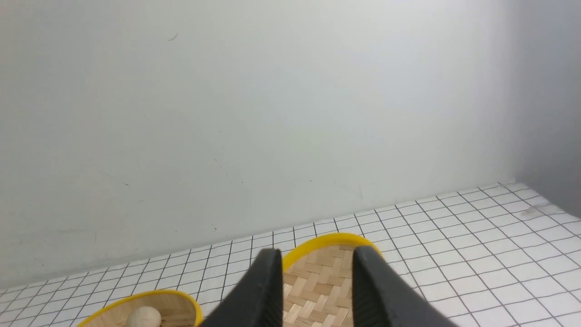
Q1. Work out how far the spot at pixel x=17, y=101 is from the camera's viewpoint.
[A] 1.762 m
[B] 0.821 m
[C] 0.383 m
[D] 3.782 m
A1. [B]

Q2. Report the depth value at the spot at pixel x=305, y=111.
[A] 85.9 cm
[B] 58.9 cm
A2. [A]

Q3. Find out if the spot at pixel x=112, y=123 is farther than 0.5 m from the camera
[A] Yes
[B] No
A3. [A]

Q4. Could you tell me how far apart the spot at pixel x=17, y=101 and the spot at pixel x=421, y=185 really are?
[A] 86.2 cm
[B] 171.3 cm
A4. [A]

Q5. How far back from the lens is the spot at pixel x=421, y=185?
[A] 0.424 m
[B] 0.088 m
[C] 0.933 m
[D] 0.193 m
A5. [C]

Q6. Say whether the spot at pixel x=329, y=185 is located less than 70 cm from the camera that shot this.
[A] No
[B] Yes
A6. [A]

